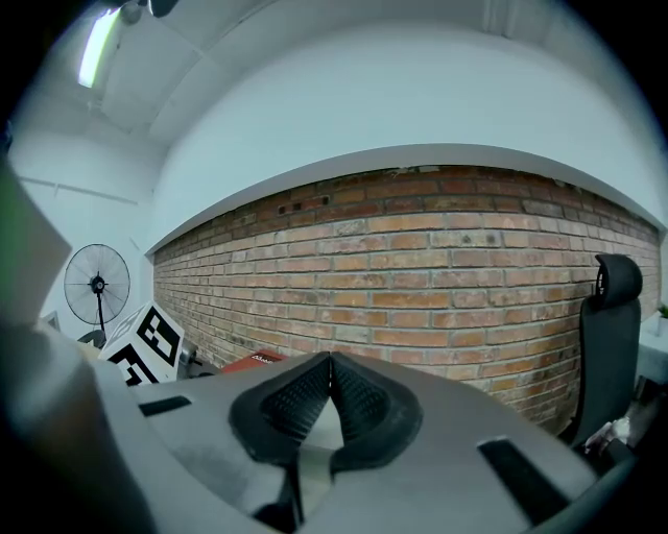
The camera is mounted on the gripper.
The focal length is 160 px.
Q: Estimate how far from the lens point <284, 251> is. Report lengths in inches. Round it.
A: 23in
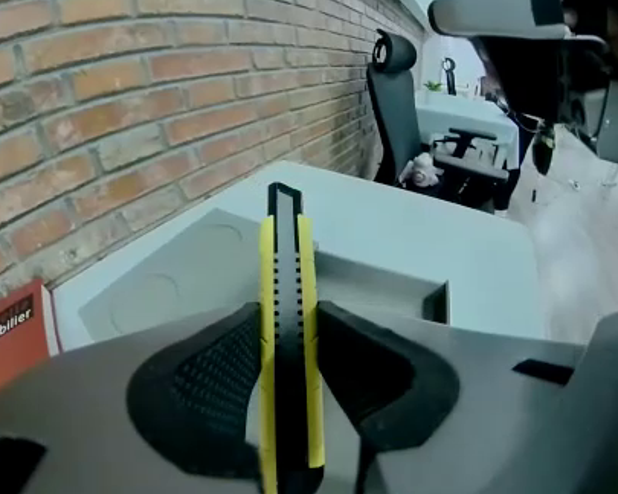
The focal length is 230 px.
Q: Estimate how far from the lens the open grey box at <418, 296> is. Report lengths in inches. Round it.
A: 11in
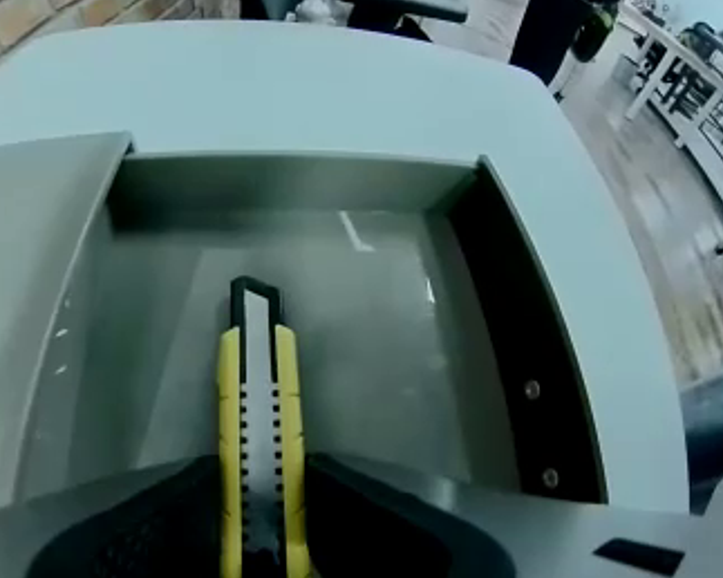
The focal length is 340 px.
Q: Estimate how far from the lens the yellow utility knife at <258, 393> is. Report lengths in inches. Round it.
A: 4in
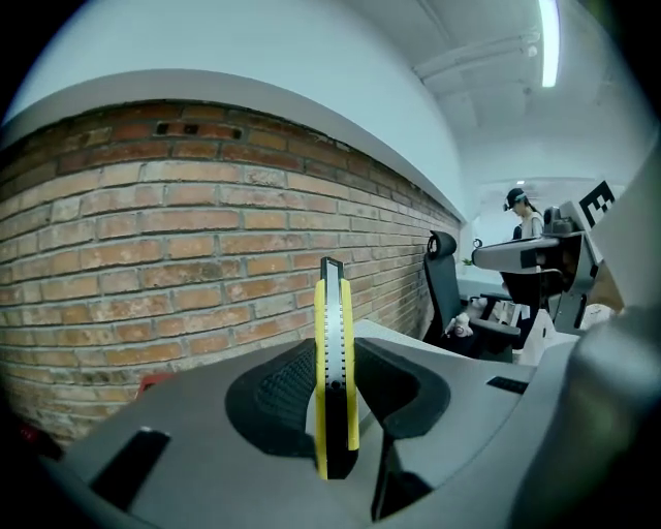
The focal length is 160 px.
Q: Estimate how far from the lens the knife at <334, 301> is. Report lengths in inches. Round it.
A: 4in
